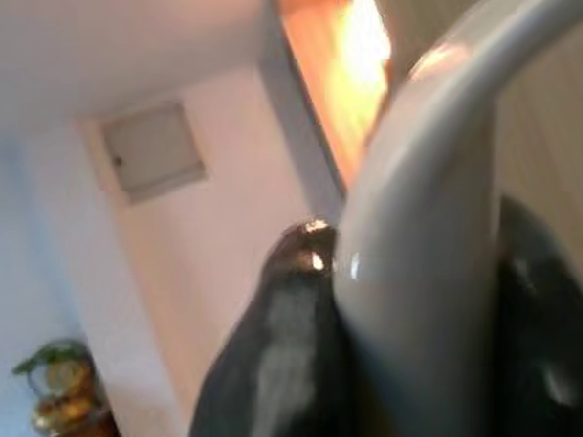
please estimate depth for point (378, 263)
6.2 cm

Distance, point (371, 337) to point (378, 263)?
0.9 cm

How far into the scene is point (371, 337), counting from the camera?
6.4 cm

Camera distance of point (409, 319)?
6.3 cm

